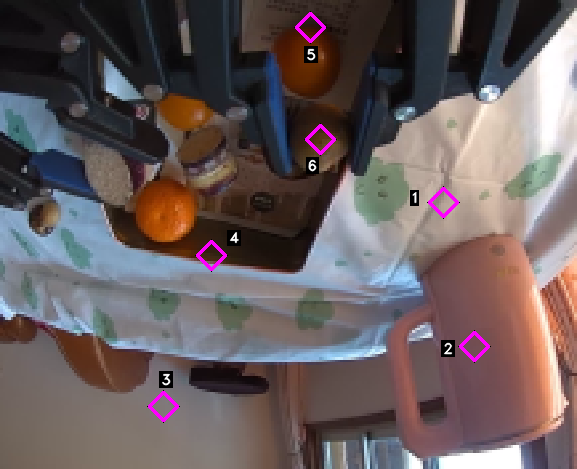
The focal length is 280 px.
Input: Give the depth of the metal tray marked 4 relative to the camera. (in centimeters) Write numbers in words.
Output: Twenty centimetres.
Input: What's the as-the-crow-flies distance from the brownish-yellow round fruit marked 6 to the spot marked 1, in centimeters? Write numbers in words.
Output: Sixteen centimetres.
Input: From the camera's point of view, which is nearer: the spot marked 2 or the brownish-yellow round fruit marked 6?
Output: The brownish-yellow round fruit marked 6.
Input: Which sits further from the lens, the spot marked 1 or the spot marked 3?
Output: The spot marked 3.
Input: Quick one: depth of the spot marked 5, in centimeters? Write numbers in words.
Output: Ten centimetres.
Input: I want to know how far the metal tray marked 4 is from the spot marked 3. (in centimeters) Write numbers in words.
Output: Two hundred forty centimetres.
